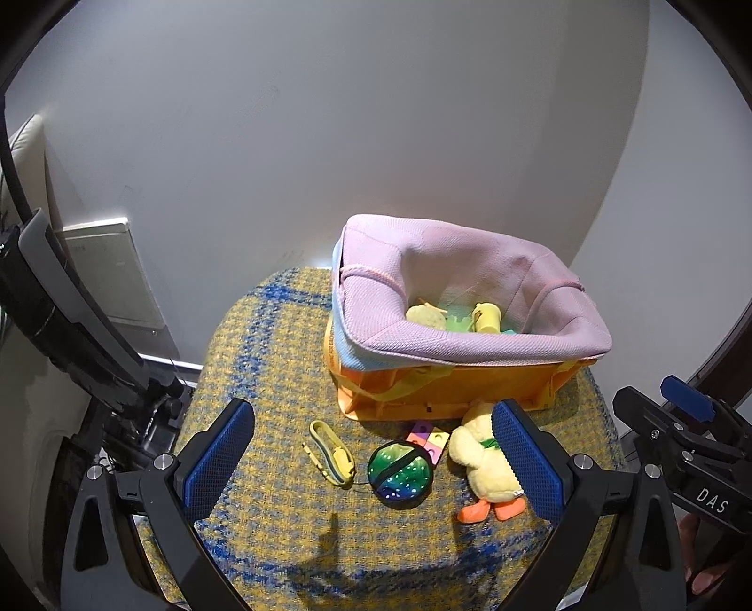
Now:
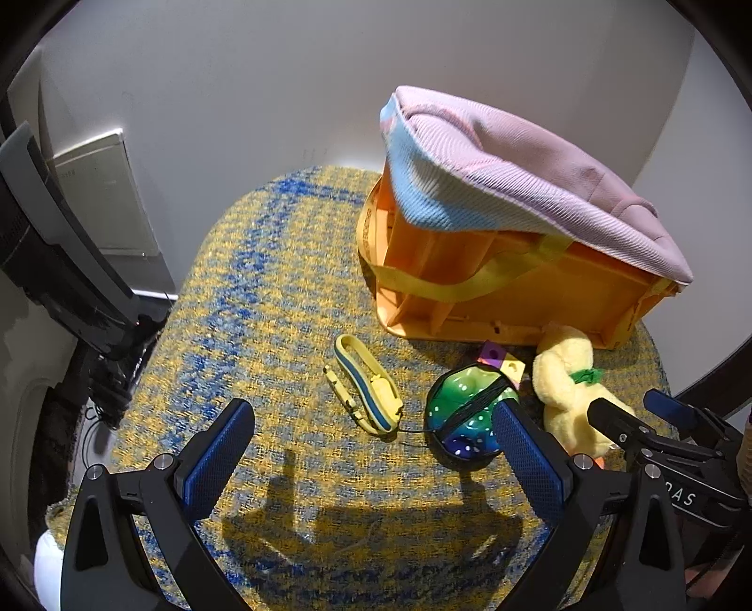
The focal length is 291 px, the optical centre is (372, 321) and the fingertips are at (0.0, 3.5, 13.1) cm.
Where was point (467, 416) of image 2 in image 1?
[389, 475]
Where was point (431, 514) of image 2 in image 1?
[376, 537]
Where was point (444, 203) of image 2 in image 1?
[359, 357]
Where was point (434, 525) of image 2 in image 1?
[378, 543]
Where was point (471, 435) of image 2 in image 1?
[393, 487]
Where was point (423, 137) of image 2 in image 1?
[347, 309]
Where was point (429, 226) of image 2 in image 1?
[353, 369]
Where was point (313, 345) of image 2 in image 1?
[295, 427]
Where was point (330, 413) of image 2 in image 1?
[308, 472]
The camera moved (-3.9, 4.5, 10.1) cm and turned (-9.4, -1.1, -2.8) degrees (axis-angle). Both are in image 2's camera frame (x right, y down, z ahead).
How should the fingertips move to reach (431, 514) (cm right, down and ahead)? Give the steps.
In image 1: (376, 537)
Lens distortion: too large to triangulate
Estimated depth ~ 15.5 cm
Right of the camera ~ 3.8 cm
Down from the camera ~ 12.5 cm
From the fingertips = (right, down, depth) - fingertips = (3.8, 12.5, 15.5) - (0.0, 3.5, 13.1) = (3.8, 9.0, 2.4) cm
If I closed now, would that point be between the fingertips? no
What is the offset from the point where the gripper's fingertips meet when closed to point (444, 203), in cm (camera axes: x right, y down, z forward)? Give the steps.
In image 1: (359, 357)
Lens distortion: too large to triangulate
Estimated depth ~ 12.1 cm
Right of the camera ~ 3.2 cm
Down from the camera ~ -5.3 cm
From the fingertips = (right, down, depth) - fingertips = (3.2, -5.3, 12.1) - (0.0, 3.5, 13.1) = (3.2, -8.8, -1.0) cm
If I closed now, would that point be between the fingertips? no
